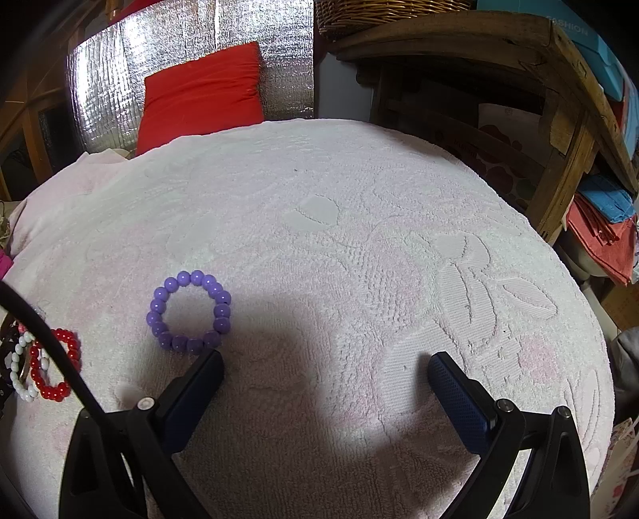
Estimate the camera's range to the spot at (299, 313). 5.0 inches.
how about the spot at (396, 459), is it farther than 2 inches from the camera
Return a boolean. True
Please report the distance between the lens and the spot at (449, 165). It's roughly 11.6 inches from the lens.
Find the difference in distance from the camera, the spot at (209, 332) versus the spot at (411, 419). by 1.0 inches
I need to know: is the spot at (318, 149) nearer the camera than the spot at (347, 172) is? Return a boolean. False
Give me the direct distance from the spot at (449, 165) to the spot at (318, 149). approx 7.5 inches
